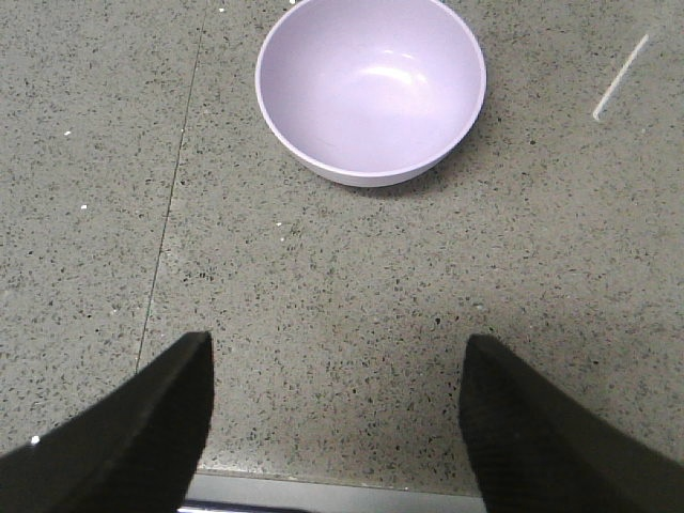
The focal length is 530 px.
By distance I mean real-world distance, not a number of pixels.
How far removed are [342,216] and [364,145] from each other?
49 millimetres

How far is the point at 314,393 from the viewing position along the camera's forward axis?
0.31 metres

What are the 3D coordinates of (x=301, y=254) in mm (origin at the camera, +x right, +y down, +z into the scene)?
(-26, 10, 334)

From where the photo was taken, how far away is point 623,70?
377mm

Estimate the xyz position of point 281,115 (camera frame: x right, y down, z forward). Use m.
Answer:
(-0.037, -0.075, 0.323)

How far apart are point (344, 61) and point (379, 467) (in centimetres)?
25.4

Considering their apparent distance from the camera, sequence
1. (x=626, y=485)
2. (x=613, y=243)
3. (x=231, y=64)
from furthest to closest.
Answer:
(x=231, y=64) → (x=613, y=243) → (x=626, y=485)

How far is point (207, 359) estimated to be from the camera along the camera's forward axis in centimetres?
10.9

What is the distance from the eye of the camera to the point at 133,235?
0.34m

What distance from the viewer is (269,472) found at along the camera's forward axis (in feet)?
0.96

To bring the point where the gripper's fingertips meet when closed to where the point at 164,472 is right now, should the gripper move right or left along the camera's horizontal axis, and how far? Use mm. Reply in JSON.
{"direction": "left", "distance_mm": 29}

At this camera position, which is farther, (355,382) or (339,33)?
(339,33)

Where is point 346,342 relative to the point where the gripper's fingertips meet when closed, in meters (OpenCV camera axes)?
(0.003, 0.031, 0.195)

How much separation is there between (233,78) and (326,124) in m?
0.08

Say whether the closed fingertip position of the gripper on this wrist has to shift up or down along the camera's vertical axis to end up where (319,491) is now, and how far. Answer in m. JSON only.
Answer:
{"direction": "down", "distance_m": 0.106}

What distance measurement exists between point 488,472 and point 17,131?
388mm

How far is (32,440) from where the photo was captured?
0.30 m

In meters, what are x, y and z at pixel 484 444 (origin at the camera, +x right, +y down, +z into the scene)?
(0.028, 0.040, 0.106)

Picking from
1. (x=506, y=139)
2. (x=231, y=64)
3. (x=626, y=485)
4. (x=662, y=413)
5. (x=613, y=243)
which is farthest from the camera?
(x=231, y=64)

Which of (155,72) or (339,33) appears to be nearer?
(339,33)

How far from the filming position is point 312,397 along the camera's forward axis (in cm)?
30.6

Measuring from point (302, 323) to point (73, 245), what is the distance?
15.7cm

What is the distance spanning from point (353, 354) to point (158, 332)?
11.8cm

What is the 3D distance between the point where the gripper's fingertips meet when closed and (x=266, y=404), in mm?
200

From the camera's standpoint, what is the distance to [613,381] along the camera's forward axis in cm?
30.5

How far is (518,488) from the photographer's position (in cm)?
8.9

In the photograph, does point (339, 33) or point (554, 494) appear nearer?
point (554, 494)
